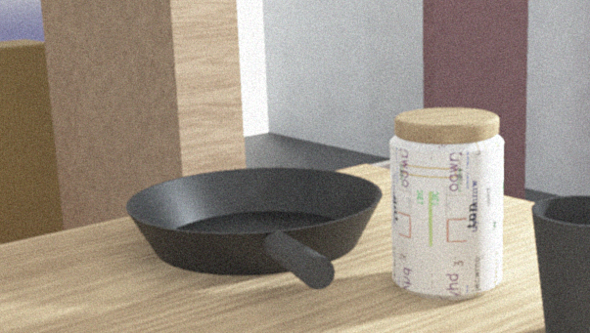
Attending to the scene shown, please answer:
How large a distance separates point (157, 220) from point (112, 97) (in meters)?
0.965

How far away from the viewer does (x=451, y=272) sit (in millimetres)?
719

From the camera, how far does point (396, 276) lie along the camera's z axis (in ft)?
2.468

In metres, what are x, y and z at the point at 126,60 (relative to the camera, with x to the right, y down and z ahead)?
(-0.313, -0.198, 1.766)

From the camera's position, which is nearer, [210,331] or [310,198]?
[210,331]

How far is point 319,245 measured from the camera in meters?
0.804

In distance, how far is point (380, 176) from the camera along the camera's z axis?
1135mm

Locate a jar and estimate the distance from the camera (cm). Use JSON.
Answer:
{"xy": [446, 202], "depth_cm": 70.7}

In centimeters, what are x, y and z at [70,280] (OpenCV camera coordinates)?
(-19.2, 9.8, 81.3)

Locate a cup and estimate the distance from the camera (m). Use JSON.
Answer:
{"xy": [588, 268], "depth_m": 0.605}

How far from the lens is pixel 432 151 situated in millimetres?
702

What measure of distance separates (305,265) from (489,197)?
7.17 inches

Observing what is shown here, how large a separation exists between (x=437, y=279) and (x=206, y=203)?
329 millimetres

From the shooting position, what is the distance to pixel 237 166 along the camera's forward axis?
1741 mm

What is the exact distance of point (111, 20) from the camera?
1.790 m

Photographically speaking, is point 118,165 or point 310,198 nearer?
point 310,198

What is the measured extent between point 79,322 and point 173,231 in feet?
0.379

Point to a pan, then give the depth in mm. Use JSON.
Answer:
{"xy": [256, 212], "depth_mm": 985}

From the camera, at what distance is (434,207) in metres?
0.710
